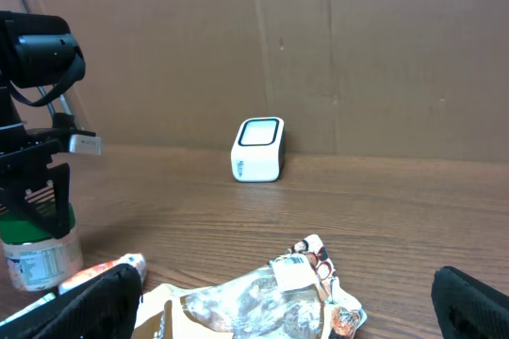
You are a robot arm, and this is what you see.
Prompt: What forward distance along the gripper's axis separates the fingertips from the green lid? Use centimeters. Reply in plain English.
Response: Around 17.8 cm to go.

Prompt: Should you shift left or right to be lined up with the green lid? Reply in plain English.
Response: I'd say left.

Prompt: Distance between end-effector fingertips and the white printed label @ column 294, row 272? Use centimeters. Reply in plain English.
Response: The white printed label @ column 294, row 272 is 22.6 cm away.

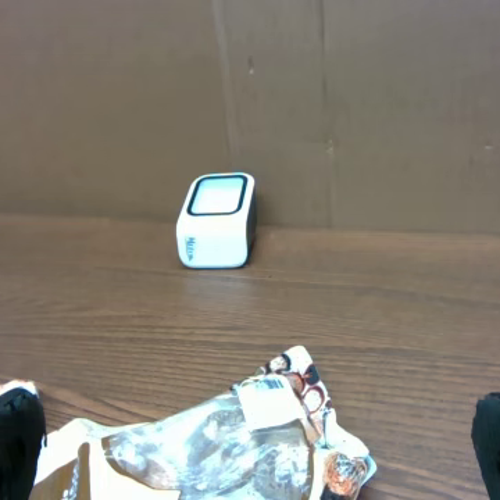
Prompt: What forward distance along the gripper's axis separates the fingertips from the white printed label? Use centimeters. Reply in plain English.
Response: Around 16.6 cm to go.

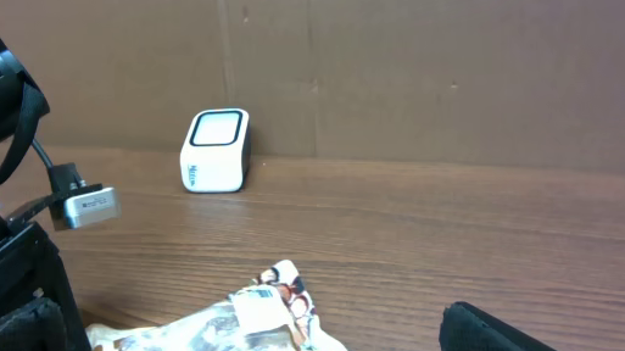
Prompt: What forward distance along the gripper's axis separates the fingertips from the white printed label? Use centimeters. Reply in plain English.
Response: Around 17.0 cm to go.

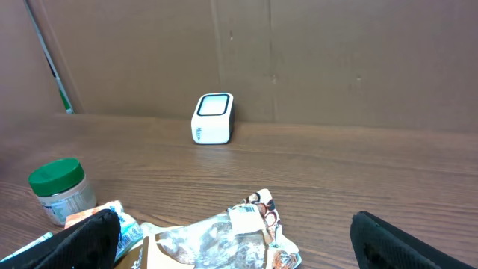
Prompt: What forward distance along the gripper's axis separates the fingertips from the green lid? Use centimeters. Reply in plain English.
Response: Around 21.9 cm to go.

